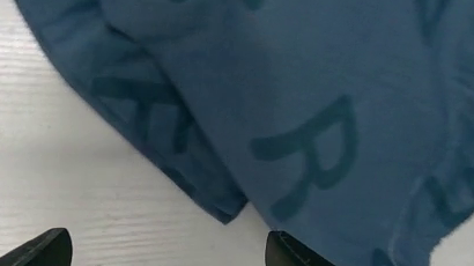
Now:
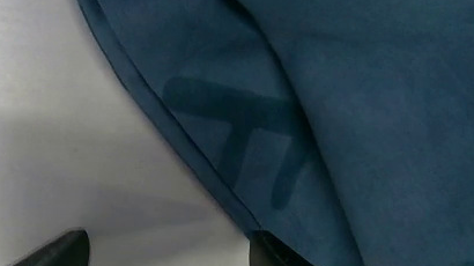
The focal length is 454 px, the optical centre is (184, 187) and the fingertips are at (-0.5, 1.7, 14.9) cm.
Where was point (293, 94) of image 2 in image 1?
[167, 78]
